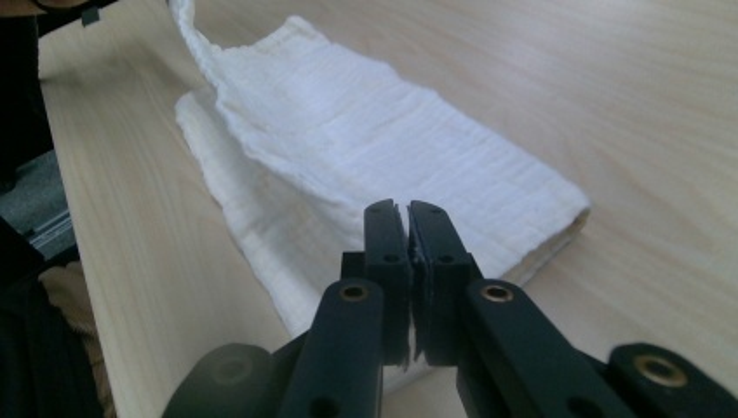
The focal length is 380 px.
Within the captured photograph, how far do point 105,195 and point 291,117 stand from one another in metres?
0.139

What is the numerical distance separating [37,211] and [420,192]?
1602mm

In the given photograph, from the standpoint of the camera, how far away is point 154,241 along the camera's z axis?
220mm

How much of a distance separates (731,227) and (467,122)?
123mm

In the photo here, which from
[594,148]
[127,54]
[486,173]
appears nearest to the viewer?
[486,173]

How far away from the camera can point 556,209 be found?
0.481ft

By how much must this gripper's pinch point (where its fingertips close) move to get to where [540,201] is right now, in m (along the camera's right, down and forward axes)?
(0.061, -0.012, 0.041)

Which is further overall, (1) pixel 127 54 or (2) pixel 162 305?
(1) pixel 127 54

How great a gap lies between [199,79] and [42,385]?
0.806 feet

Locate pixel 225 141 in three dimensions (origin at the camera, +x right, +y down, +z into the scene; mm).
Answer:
(-93, -45, 247)

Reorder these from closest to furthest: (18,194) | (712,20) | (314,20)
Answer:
1. (712,20)
2. (314,20)
3. (18,194)

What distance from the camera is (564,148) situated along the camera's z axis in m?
0.202

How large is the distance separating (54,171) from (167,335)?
1.649 m

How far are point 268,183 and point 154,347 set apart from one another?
0.101m

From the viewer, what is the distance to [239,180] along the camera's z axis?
226mm

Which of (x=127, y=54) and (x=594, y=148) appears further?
(x=127, y=54)

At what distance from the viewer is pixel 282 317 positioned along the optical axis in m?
0.173

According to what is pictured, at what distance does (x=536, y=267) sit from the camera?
0.532 ft

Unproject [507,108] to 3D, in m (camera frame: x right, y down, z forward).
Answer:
(0.085, -0.061, 0.228)

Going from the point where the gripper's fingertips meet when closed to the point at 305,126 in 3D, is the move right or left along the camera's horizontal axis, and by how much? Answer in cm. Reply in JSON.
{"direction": "left", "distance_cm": 4.7}

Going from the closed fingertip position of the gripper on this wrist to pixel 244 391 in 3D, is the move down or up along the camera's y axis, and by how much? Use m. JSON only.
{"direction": "down", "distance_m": 0.016}

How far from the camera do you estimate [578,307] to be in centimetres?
15.3

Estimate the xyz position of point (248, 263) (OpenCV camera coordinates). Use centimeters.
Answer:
(-6.2, 2.8, 19.7)

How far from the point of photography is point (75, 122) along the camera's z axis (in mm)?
316

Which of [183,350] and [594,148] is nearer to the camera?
[183,350]

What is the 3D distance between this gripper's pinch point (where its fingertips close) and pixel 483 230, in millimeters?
53

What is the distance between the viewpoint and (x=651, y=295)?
0.151 m
